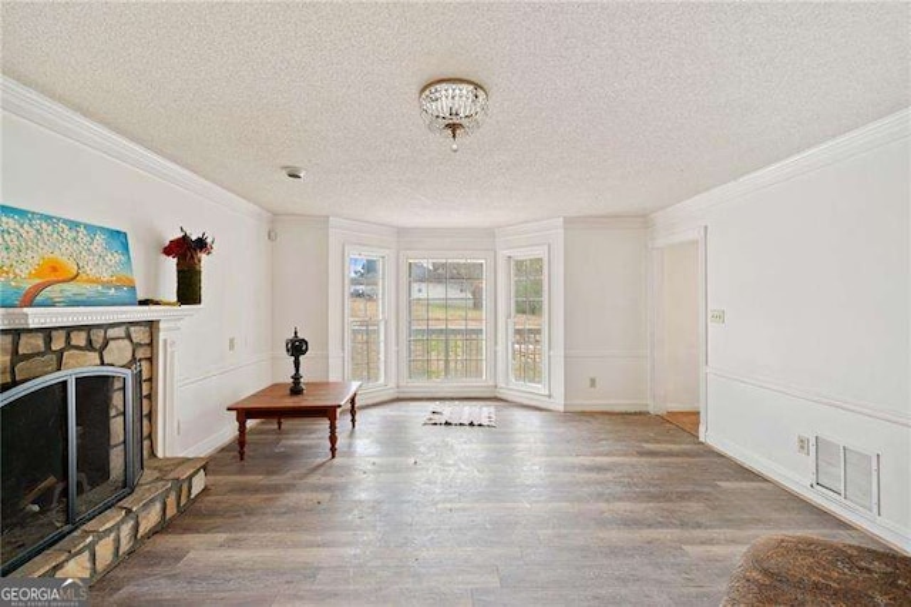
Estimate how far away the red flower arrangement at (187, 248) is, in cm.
305.9
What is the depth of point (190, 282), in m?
3.090
